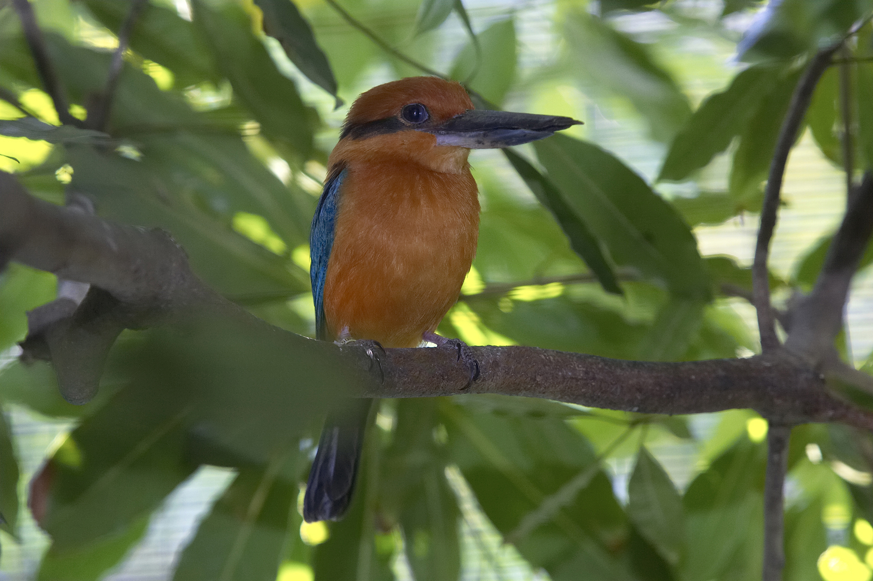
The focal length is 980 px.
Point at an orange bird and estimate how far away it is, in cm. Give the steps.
Position in the image: (397, 238)
Endpoints: (310, 520), (446, 80)
Span in pixels = sqrt((446 - 310)**2 + (520 - 80)**2) = 461 px
Physical span ~ 18.6 cm
Depth = focal length * physical span / span in pixels = 980 * 18.6 / 461 = 39.5 cm
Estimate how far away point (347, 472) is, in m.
0.39
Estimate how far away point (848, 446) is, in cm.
40.1
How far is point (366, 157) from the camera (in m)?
0.41
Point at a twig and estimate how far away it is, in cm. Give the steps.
Position in the image: (775, 189)
Endpoints: (765, 352), (820, 50)
Span in pixels = sqrt((820 - 765)**2 + (352 - 50)**2) = 307 px
Physical span ~ 11.7 cm
Depth = focal length * physical span / span in pixels = 980 * 11.7 / 307 = 37.3 cm
